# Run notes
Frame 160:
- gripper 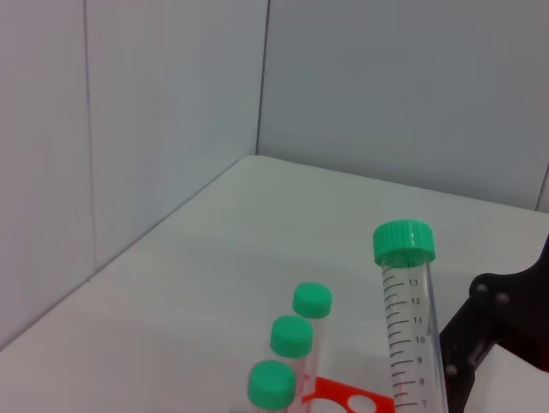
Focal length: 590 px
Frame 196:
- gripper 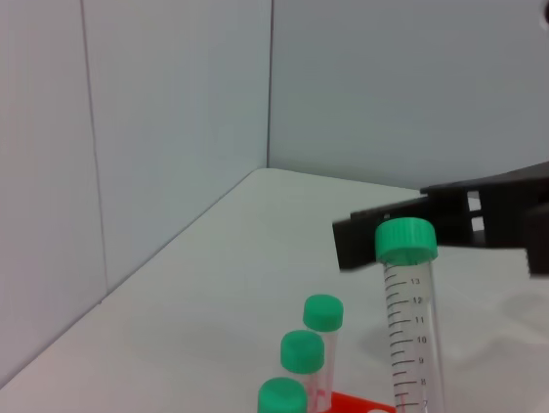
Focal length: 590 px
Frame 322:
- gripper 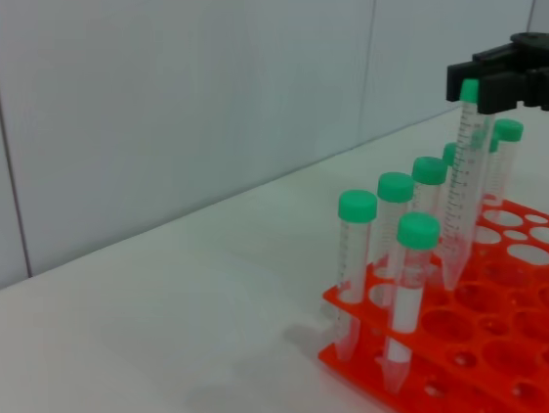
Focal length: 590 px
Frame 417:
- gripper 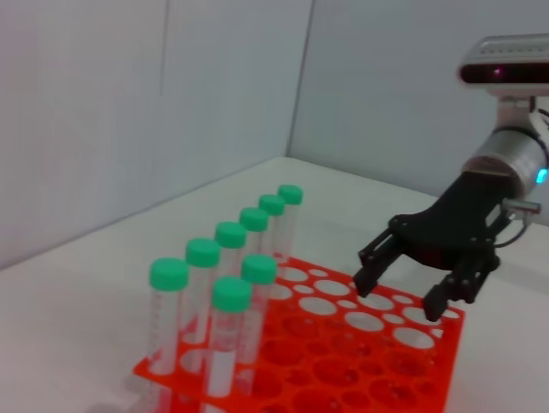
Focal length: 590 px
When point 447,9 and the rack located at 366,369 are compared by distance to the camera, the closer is the rack located at 366,369.
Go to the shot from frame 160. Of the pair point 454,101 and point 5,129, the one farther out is point 454,101.
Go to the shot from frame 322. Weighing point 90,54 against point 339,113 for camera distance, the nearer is point 90,54.
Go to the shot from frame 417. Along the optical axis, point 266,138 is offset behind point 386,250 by forty-six centimetres.
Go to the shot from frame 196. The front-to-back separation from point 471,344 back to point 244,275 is eight centimetres.
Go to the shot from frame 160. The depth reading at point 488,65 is sixty-nine centimetres.
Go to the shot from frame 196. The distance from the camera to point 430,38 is sixty-nine centimetres.
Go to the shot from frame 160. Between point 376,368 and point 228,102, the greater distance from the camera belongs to point 228,102.
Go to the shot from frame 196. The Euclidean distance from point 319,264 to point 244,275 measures eight centimetres.
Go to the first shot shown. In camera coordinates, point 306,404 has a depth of thirty-three centimetres.
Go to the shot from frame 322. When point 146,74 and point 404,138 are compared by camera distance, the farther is point 404,138.
